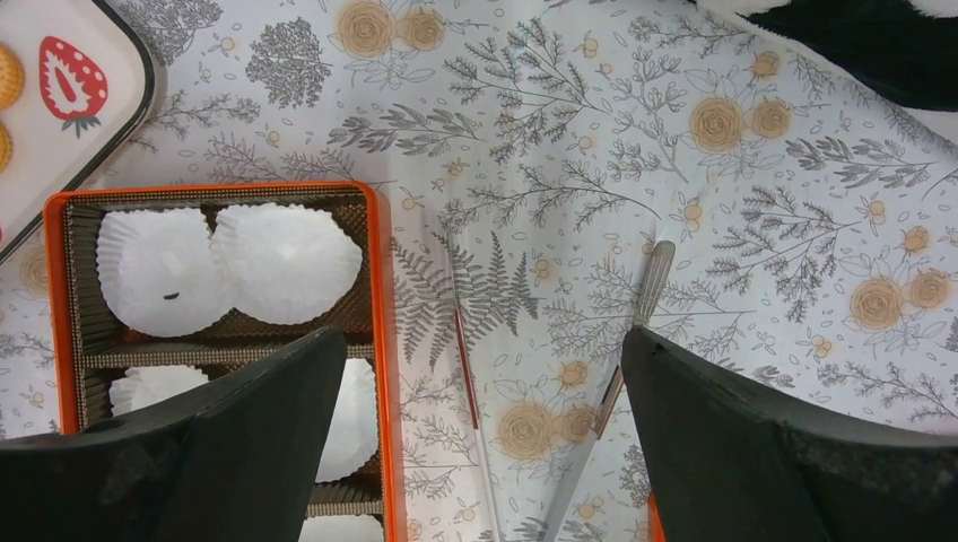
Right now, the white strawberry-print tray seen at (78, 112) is 36.9 cm from the gripper tips.
